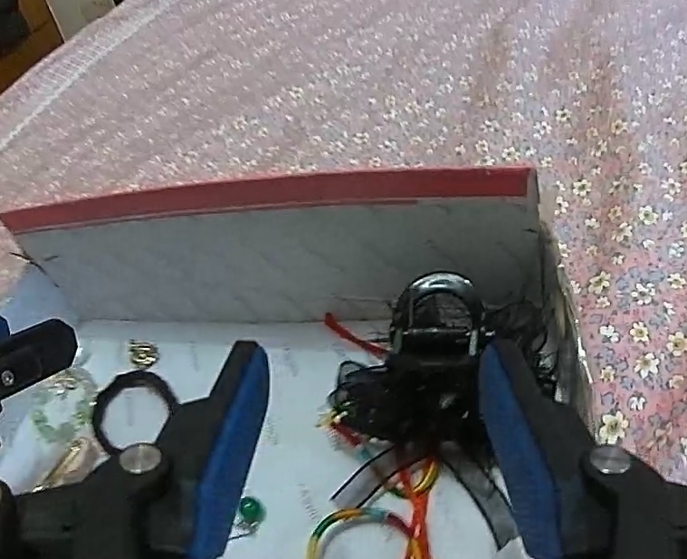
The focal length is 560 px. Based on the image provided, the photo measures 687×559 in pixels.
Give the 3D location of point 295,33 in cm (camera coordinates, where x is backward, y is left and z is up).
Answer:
(-55.1, 5.3, 26.0)

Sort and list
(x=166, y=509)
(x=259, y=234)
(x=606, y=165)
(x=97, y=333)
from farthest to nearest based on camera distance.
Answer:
(x=97, y=333) > (x=606, y=165) > (x=259, y=234) > (x=166, y=509)

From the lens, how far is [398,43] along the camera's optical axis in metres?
0.456

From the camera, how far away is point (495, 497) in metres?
0.180

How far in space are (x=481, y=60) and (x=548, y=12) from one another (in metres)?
0.102

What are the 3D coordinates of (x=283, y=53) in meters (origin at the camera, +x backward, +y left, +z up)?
(-0.510, 0.060, 0.219)

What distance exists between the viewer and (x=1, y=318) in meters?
0.211

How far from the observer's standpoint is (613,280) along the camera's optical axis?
224mm

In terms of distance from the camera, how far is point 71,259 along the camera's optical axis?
0.903 ft

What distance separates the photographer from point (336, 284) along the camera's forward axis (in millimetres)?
244

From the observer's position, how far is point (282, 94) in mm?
439

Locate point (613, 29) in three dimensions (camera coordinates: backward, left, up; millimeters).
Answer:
(-375, -217, 196)

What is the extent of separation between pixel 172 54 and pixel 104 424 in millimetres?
524

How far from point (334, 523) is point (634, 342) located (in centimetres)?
13.5

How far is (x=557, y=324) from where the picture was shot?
0.603ft

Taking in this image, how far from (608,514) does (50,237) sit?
28.0cm

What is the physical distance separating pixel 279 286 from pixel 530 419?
177 millimetres

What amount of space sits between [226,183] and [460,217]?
8.9 centimetres

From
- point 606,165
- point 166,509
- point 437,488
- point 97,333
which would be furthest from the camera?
point 97,333

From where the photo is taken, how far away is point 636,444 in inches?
6.87

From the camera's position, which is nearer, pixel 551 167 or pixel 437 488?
pixel 437 488

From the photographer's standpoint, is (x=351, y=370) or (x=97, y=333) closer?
(x=351, y=370)

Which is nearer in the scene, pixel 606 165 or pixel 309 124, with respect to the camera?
pixel 606 165
